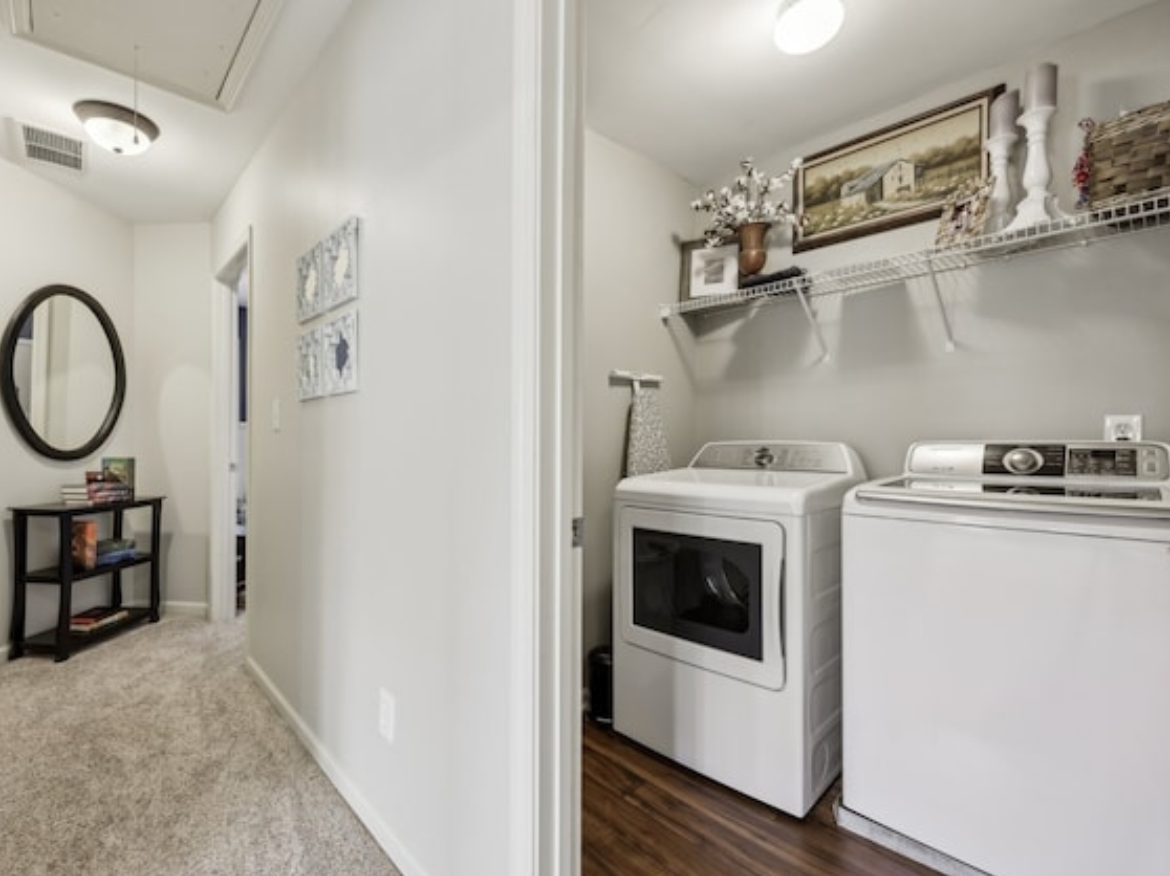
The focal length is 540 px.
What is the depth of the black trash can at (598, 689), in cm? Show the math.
Edges: (601, 644), (601, 724)
Physical span ≈ 32.1 cm
Apparent span = 724 − 644 = 80 px
Distance from the camera = focal length × physical span ÷ apparent span = 540 × 32.1 ÷ 80 = 216.7 cm
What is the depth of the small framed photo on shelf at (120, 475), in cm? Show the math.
Edges: (129, 456), (129, 498)
Physical span ≈ 25.0 cm
Apparent span = 498 − 456 = 42 px
Distance from the camera = focal length × physical span ÷ apparent span = 540 × 25.0 ÷ 42 = 321.4 cm
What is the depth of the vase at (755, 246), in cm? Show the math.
Edges: (753, 221), (753, 276)
Physical span ≈ 23.3 cm
Apparent span = 276 − 221 = 55 px
Distance from the camera = focal length × physical span ÷ apparent span = 540 × 23.3 ÷ 55 = 228.8 cm
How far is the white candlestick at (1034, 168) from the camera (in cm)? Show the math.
Edges: (1045, 105), (1030, 228)
Physical span ≈ 37.9 cm
Apparent span = √((1045 − 1030)² + (228 − 105)²) = 124 px
Distance from the camera = focal length × physical span ÷ apparent span = 540 × 37.9 ÷ 124 = 165.0 cm
